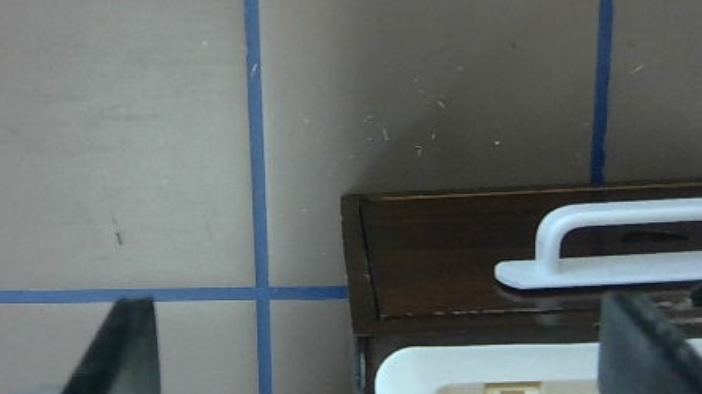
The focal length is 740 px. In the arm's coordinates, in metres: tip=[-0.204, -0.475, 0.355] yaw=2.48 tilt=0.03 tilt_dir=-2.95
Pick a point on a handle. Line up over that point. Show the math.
Handle: at (694, 210)
Going straight down, the gripper lands at: (344, 84)
Gap right in the image ≈ 0.169 m
Gap up in the image ≈ -0.047 m
Image right, in the arm's axes = (cos(yaw), sin(yaw)) = (cos(2.48), sin(2.48)) = (-0.789, 0.614)
Image up, in the arm's axes = (-sin(yaw), cos(yaw)) = (-0.614, -0.789)
Move = gap right · image right + gap up · image up = 0.169 · (-0.789, 0.614) + (-0.047) · (-0.614, -0.789) = (-0.104, 0.141) m
Target = tip + move = (-0.204, -0.475) + (-0.104, 0.141) = (-0.308, -0.334) m
Distance to move = √((-0.104)² + 0.141²) = 0.175 m
Lined up to begin with (within 0.02 m)? 0.175 ≥ 0.02, so no
